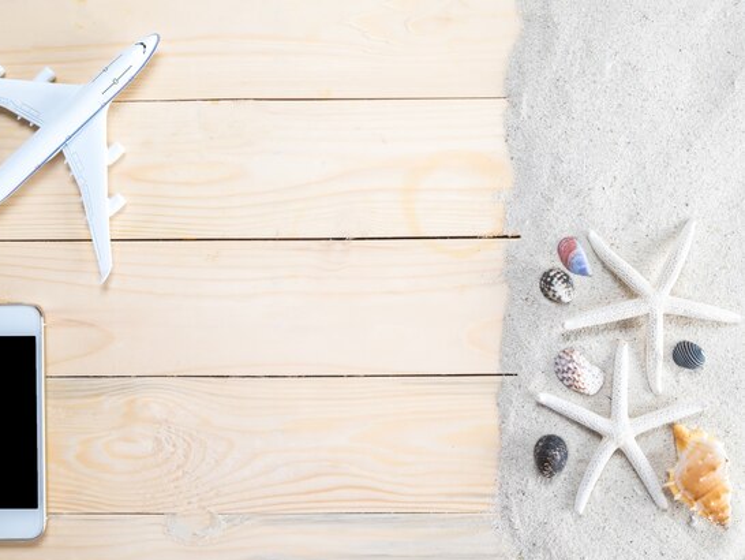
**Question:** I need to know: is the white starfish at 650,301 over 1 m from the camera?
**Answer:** No

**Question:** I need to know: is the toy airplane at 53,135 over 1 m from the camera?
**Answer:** No

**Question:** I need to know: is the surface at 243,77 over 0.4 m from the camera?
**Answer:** Yes

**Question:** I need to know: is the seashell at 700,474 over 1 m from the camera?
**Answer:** No

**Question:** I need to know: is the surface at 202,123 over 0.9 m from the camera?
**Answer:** No

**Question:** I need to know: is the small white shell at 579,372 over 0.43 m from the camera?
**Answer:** Yes

